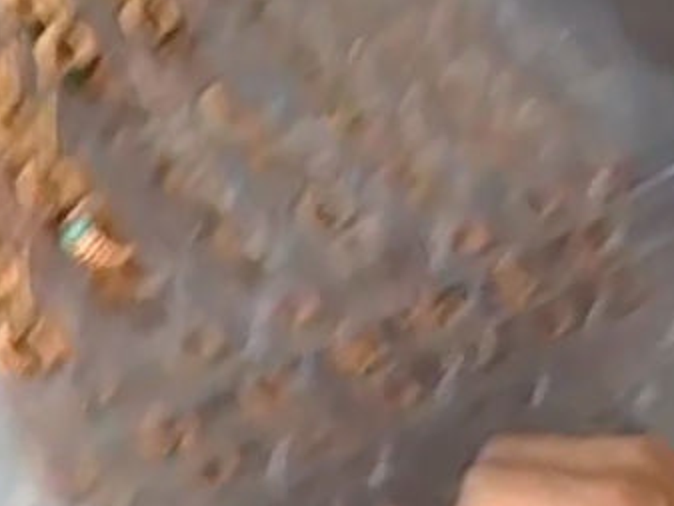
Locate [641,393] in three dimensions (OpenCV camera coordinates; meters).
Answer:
(0.133, 0.061, 0.542)

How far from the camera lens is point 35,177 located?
417 mm

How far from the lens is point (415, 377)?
1.485 feet

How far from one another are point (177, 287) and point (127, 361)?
2.8cm

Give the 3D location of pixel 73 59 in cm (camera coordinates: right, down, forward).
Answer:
(-9.8, -7.2, 46.3)

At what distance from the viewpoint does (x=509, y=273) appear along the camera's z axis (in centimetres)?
46.1

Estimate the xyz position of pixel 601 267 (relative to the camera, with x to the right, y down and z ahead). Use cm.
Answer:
(10.0, 0.6, 47.3)

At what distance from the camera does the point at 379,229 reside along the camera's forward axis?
436mm

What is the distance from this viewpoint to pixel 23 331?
366mm

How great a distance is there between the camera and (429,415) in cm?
43.5

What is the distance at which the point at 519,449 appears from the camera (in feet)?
1.334

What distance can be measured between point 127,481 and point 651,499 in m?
0.162

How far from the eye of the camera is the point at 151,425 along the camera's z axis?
1.293 feet

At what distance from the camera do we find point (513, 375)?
460 millimetres
